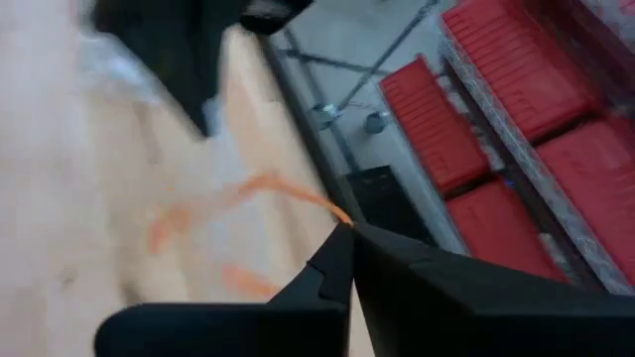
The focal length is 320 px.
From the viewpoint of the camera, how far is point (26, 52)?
0.286 m

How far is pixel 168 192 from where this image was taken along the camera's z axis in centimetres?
29.2

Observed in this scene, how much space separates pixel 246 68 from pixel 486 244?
98.7 cm

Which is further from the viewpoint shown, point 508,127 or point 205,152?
point 508,127

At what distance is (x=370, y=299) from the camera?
3.19 inches

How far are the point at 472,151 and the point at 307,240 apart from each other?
99.2 cm

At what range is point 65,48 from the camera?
1.013 feet

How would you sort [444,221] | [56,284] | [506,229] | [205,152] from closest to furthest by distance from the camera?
[56,284]
[205,152]
[506,229]
[444,221]

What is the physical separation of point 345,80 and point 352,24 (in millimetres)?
813

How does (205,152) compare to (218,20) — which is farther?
(205,152)

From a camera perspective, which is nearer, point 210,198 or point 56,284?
point 56,284

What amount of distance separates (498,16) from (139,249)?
1222 mm

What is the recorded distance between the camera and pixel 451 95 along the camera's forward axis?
3.983 ft

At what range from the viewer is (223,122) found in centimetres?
37.0

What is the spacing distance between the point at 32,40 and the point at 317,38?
6.590 feet

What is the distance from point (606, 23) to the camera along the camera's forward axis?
79.1cm

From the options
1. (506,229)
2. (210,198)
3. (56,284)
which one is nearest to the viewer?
(56,284)

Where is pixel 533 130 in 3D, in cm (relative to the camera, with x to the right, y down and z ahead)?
(62.9, -14.7, 93.5)

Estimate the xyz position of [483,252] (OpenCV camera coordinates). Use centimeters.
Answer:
(55.3, 24.2, 107.2)

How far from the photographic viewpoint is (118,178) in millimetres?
275

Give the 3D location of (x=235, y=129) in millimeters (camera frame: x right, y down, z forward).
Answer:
(-97, -60, 376)

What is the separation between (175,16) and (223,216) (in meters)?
0.198

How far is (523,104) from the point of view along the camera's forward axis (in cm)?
95.6
